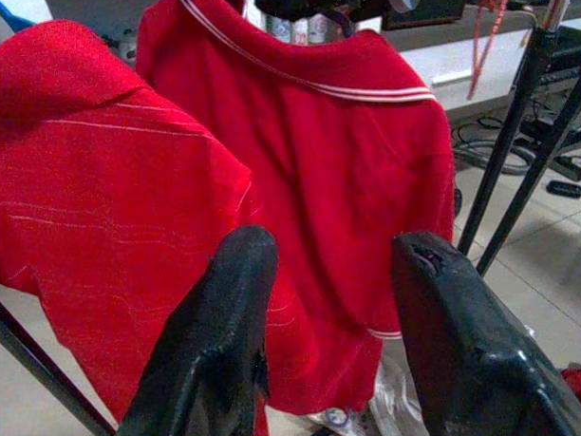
what is distance of the surface at 395,55 to the camera
Give it in millimeters.
=> 300 mm
What's the camera depth reading for the surface at 352,79? Give it in millimeters.
=> 314 mm
Tell me if the surface at 377,79 is beyond 700 mm from the camera. True or false?
=> false
If you measured from the camera, how much farther would the surface at 384,156 be than the surface at 52,134? Give it in millimeters.
=> 99 mm
